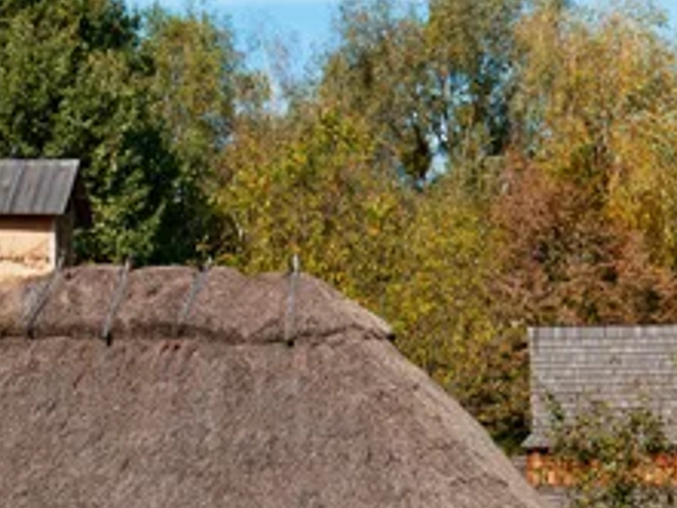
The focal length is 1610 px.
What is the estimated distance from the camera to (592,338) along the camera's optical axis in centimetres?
3533

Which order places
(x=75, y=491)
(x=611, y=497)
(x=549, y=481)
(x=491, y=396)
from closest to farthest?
(x=75, y=491) < (x=611, y=497) < (x=549, y=481) < (x=491, y=396)

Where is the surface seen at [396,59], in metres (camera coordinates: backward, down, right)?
(-47.39, -5.61, 1.67)

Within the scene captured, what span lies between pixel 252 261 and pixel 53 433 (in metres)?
14.0

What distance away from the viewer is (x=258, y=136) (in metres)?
44.3

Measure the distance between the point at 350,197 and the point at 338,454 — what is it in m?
15.5

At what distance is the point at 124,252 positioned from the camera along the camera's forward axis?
34.5 metres

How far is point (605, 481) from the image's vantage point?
2237cm

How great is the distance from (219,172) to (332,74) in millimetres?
5679

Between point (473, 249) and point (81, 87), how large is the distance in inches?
356

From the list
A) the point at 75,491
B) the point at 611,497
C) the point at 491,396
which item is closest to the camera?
the point at 75,491

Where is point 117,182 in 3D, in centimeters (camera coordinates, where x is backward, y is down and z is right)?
(-3507, -156, -480)

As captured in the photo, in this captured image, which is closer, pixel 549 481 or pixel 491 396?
pixel 549 481

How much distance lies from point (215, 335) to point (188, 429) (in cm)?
157

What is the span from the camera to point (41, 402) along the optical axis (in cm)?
1769

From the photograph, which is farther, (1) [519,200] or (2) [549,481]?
(1) [519,200]

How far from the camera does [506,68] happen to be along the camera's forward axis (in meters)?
48.2

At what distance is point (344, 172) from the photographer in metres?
31.9

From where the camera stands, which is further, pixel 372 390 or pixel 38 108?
pixel 38 108

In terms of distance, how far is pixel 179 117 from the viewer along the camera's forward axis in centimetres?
4673

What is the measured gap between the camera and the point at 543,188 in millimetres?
42518

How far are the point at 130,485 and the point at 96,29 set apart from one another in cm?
2262

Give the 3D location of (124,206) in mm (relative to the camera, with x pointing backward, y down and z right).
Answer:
(-34533, -1015, -4604)
